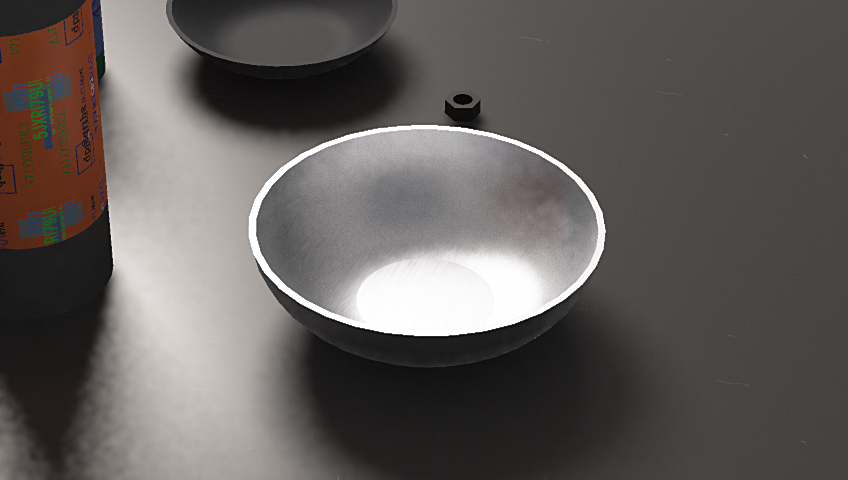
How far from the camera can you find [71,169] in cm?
99.5

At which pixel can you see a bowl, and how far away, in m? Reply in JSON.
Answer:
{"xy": [426, 243], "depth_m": 1.072}

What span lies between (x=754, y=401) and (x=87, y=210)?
309mm

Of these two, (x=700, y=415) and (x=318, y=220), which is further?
(x=318, y=220)

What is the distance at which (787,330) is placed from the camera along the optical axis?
40.58 inches

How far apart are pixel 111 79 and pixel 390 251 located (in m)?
0.215

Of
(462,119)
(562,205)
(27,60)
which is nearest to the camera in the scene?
(27,60)

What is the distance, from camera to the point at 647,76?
3.948 ft

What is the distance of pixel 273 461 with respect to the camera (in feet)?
3.132

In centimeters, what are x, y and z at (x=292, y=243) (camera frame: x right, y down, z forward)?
(-6.1, 0.2, 104.3)

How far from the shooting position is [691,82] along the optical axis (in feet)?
3.934

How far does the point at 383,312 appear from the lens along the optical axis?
1.031 m

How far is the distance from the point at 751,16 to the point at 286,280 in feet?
1.198

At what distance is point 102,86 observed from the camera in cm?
118.8

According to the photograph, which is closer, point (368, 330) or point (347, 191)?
point (368, 330)

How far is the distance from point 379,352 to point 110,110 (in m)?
0.276

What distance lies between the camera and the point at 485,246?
1067 mm

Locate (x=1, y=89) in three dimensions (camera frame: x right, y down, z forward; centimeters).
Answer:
(-17.9, -6.4, 95.6)
